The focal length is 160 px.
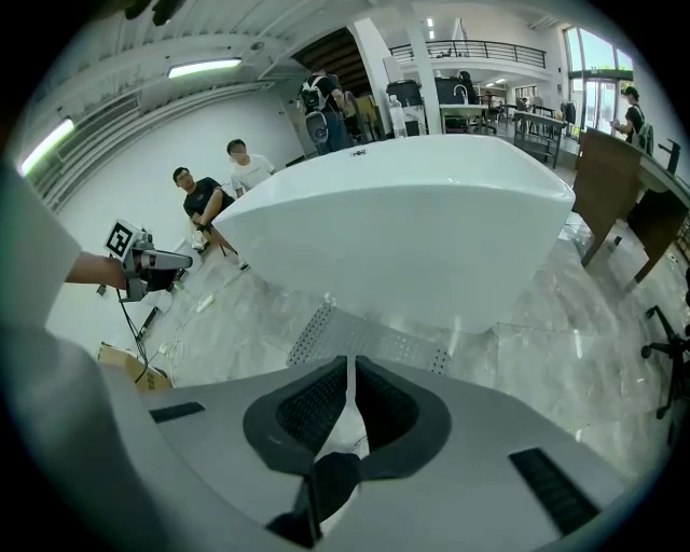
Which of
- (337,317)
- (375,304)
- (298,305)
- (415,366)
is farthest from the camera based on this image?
(298,305)

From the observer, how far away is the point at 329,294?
0.833 metres

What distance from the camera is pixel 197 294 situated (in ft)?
4.774

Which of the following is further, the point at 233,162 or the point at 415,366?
the point at 233,162

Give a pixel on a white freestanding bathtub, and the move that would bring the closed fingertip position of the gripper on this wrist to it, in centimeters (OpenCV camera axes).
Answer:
(400, 228), offset (12.3, -16.3, 23.7)

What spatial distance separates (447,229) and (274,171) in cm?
225.0

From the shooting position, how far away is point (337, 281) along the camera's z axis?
0.676 metres

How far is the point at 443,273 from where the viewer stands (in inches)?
15.33

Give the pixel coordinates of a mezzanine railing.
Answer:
(475,49)

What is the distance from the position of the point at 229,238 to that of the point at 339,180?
0.777 metres

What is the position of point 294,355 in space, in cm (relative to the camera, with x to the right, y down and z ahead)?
(-25.9, 37.8, 72.8)

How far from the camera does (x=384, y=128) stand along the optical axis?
92.58 inches

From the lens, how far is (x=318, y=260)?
0.603 meters

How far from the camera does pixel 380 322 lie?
71.8cm

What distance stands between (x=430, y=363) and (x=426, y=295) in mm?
281

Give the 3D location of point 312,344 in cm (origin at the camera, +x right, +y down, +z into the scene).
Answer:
(-17.3, 32.2, 74.1)

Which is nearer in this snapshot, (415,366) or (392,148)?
(415,366)

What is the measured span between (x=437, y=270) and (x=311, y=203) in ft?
1.212

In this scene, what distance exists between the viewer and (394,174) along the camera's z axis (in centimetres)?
78.3
